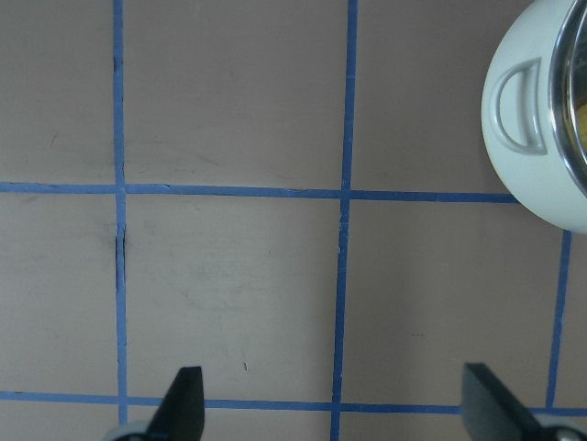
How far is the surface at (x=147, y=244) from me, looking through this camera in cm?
Close to 45.2 cm.

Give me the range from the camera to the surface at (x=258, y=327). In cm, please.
That's 46.1 cm.

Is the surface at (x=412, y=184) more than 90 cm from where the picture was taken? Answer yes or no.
No

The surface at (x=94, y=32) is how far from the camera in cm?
It's about 43.0 cm away.

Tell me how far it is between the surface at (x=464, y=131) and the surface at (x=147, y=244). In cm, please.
Looks like 35.3 cm.

